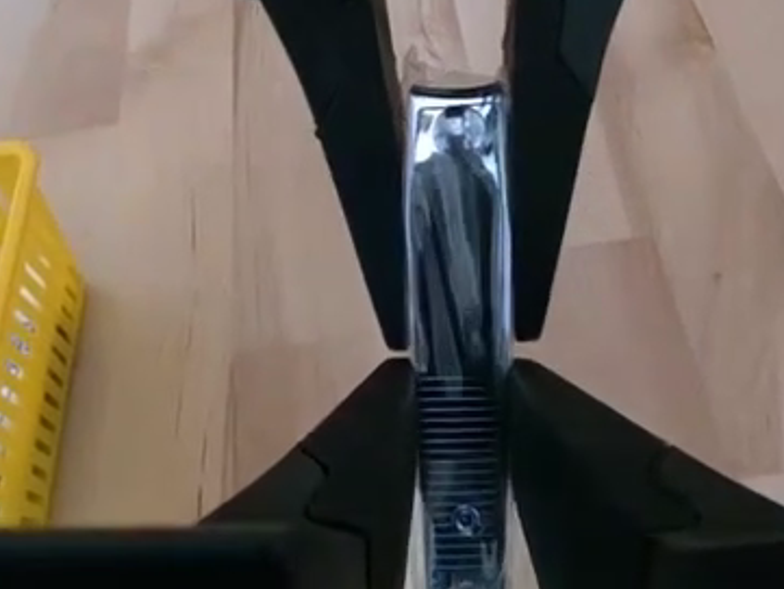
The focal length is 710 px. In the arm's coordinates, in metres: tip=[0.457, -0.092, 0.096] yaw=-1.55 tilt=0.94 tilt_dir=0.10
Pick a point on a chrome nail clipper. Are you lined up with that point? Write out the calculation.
Chrome nail clipper: pixel (454, 248)
Where the gripper would land if it went straight down: (463, 396)
Error right in the image ≈ -0.001 m
Error up in the image ≈ 0.013 m
Image right, in the arm's axes = (cos(yaw), sin(yaw)) = (cos(-1.55), sin(-1.55)) = (0.021, -1.000)
Image up, in the arm's axes = (-sin(yaw), cos(yaw)) = (1.000, 0.021)
Move = error right × image right + error up × image up = -0.001 × (0.021, -1.000) + 0.013 × (1.000, 0.021) = (0.013, 0.001) m
Goal = tip + move = (0.457, -0.092) + (0.013, 0.001) = (0.470, -0.091) m
Length of the move = √(0.013² + 0.001²) = 0.013 m
Lined up (within 0.02 m)? 0.013 < 0.02, so yes
